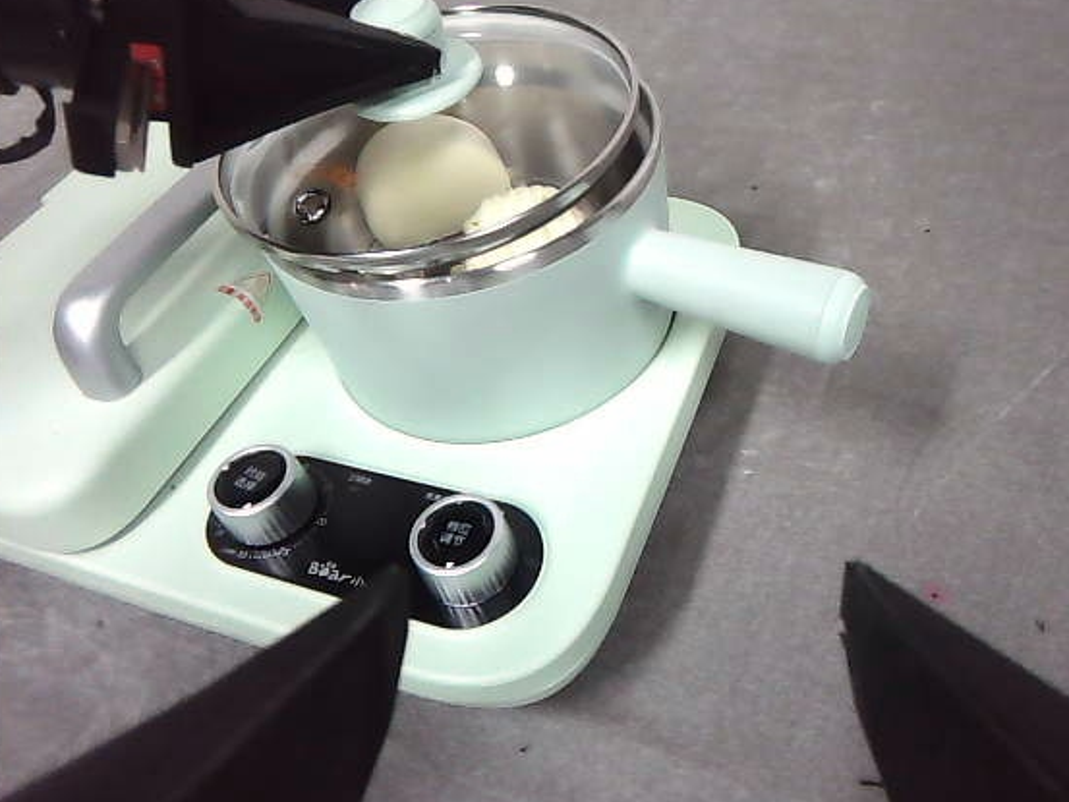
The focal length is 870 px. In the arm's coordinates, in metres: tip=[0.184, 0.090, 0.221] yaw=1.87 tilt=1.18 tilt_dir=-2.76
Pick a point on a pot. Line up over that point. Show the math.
Pot: at (495, 331)
Spot straight below the gripper: below the image
Error right in the image ≈ -0.059 m
Error up in the image ≈ 0.157 m
Image right, in the arm's axes = (cos(yaw), sin(yaw)) = (cos(1.87), sin(1.87)) = (-0.295, 0.956)
Image up, in the arm's axes = (-sin(yaw), cos(yaw)) = (-0.956, -0.295)
Move = error right · image right + error up · image up = -0.059 · (-0.295, 0.956) + 0.157 · (-0.956, -0.295) = (-0.133, -0.103) m
New position = tip + move = (0.184, 0.090) + (-0.133, -0.103) = (0.051, -0.013) m
Length of the move = √((-0.133)² + (-0.103)²) = 0.168 m
Lined up already (within 0.02 m)? 0.168 ≥ 0.02, so no
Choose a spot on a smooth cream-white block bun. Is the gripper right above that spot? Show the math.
Smooth cream-white block bun: at (426, 171)
Spot straight below the gripper: below the image
Error right in the image ≈ -0.094 m
Error up in the image ≈ 0.250 m
Image right, in the arm's axes = (cos(yaw), sin(yaw)) = (cos(1.87), sin(1.87)) = (-0.295, 0.956)
Image up, in the arm's axes = (-sin(yaw), cos(yaw)) = (-0.956, -0.295)
Move = error right · image right + error up · image up = -0.094 · (-0.295, 0.956) + 0.250 · (-0.956, -0.295) = (-0.211, -0.164) m
New position = tip + move = (0.184, 0.090) + (-0.211, -0.164) = (-0.027, -0.074) m
Length of the move = √((-0.211)² + (-0.164)²) = 0.267 m
Lined up (within 0.02 m)? 0.267 ≥ 0.02, so no
